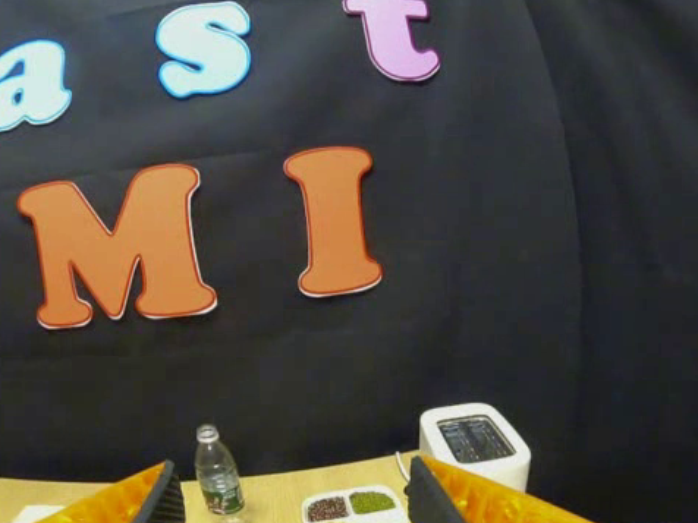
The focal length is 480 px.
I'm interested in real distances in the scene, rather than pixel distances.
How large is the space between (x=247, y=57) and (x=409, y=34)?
368mm

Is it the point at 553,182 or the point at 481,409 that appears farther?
the point at 553,182

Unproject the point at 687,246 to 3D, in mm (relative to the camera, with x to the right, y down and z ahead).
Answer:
(645, -31, 720)

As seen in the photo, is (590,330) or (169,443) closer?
(169,443)

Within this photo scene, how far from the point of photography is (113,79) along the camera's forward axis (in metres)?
0.787

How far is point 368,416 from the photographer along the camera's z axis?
877mm

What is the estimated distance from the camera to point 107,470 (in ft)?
2.512

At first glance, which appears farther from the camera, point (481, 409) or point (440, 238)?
point (440, 238)

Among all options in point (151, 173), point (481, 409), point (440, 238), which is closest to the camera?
point (481, 409)

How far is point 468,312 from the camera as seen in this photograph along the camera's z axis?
0.923 metres

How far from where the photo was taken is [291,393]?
2.778 ft

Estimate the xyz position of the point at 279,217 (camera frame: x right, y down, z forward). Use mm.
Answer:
(-126, -91, 850)

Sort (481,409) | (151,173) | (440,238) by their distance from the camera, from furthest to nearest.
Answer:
(440,238), (151,173), (481,409)

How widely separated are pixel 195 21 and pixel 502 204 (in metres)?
0.779

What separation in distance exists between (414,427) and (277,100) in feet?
2.562

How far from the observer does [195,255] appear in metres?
0.813

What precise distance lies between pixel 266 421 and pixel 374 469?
0.755 feet

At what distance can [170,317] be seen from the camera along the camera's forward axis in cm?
79.9

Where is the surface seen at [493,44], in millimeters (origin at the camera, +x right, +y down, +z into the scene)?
(356, -571, 964)

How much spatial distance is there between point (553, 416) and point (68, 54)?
139.0 centimetres

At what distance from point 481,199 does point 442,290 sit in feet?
0.746

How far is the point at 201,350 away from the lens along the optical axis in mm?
813

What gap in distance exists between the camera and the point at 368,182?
891mm
